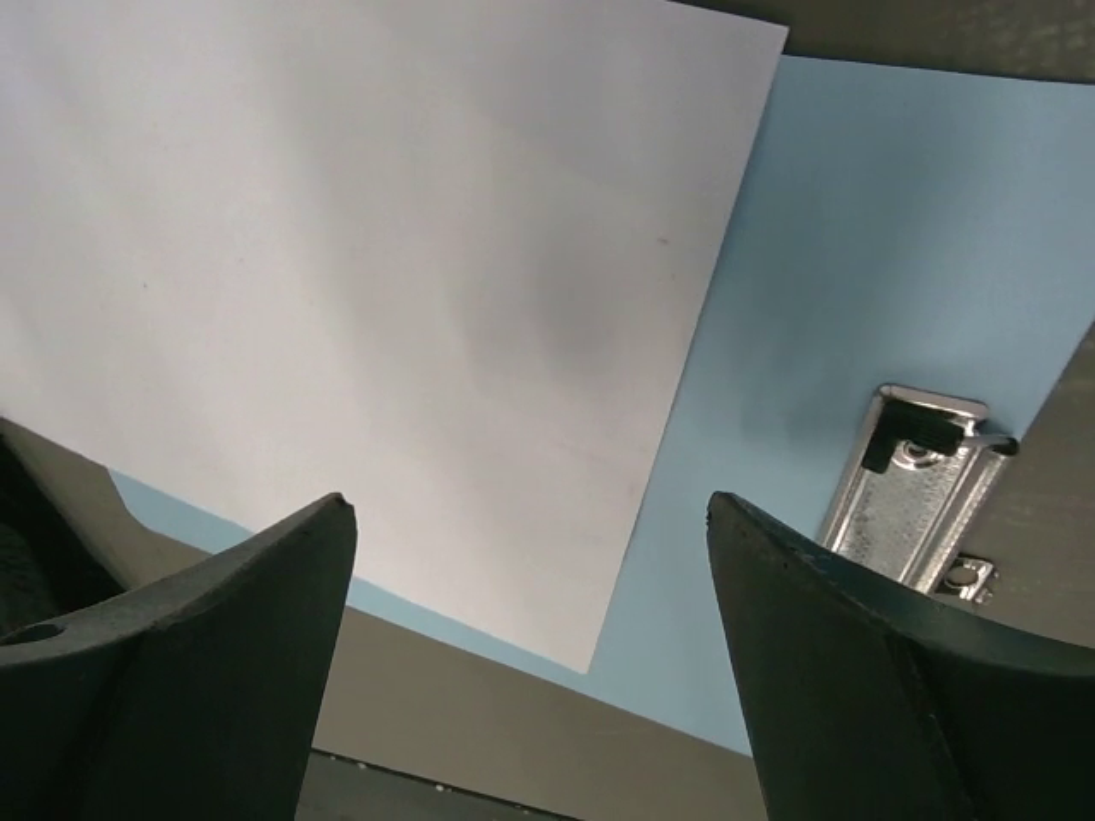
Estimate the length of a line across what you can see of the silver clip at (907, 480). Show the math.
True span: about 3.1 cm
Opposite edges: (849, 458), (978, 508)
Apparent span = sqrt((978 - 849)^2 + (508 - 458)^2) = 138 px
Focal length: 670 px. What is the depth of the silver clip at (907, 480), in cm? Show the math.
Depth = focal length * true span / apparent span = 670 * 3.1 / 138 = 15.1 cm
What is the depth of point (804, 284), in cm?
14.1
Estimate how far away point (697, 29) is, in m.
0.122
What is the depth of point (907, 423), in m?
0.144
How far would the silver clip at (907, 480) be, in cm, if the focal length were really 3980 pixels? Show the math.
Depth = focal length * true span / apparent span = 3980 * 3.1 / 138 = 89.4 cm
